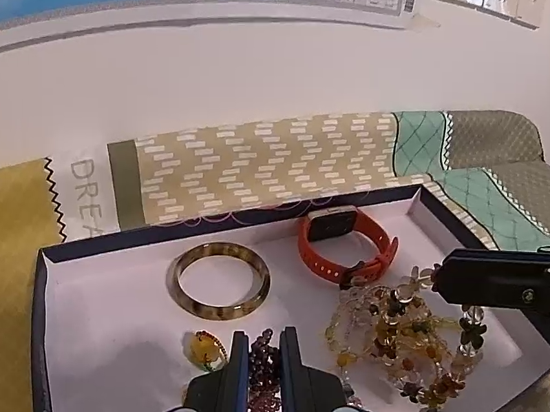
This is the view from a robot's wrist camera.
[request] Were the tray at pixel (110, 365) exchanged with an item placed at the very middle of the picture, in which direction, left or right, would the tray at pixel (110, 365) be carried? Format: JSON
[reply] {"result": "right"}
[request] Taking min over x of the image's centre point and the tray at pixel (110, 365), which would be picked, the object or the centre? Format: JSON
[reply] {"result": "the object"}
